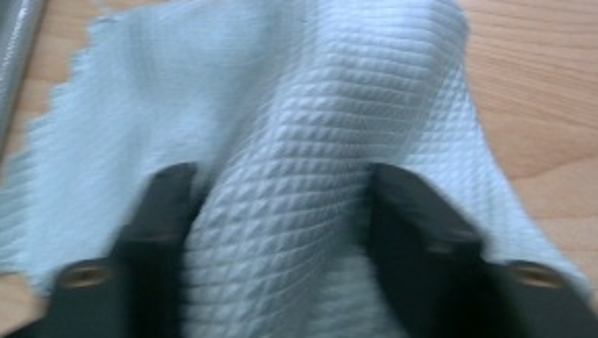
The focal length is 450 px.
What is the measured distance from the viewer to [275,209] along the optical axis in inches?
3.10

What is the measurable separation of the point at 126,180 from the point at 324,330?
0.06m

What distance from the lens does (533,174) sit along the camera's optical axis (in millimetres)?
131

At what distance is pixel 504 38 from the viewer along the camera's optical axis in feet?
0.52

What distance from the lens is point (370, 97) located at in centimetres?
9.5

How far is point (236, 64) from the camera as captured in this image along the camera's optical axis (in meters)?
0.11

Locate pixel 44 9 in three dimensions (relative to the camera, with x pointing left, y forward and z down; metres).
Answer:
(0.089, 0.147, -0.056)

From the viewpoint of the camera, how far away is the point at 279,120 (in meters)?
0.09

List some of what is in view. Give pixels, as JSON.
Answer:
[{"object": "cloth", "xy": [275, 62]}]

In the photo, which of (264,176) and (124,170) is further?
(124,170)

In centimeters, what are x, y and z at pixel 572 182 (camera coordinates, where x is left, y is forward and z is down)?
(-7.4, 13.1, 0.4)

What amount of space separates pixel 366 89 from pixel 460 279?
0.04m

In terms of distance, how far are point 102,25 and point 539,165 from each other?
140 millimetres

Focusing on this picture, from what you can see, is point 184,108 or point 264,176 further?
point 184,108

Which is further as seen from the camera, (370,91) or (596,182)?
(596,182)

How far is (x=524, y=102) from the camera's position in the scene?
0.476ft

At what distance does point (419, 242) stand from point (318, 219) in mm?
20

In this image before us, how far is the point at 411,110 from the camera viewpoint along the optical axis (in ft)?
0.35
